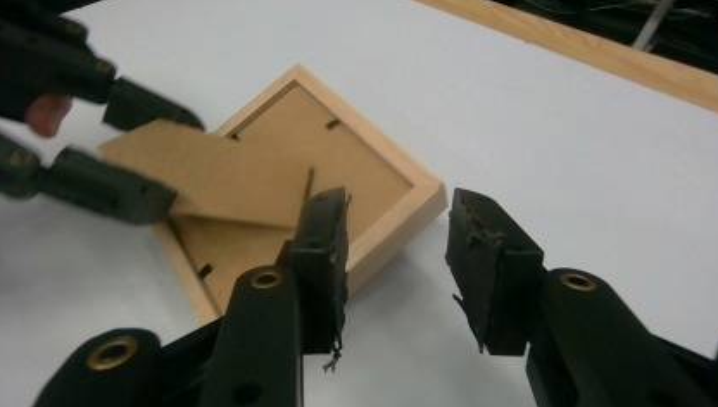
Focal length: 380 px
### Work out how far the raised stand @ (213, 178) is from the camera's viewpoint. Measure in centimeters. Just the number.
16.7

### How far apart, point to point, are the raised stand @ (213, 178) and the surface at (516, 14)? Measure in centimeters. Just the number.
40.8

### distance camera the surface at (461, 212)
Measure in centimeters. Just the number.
9.7

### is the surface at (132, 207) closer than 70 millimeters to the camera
no

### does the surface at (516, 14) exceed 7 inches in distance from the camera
yes

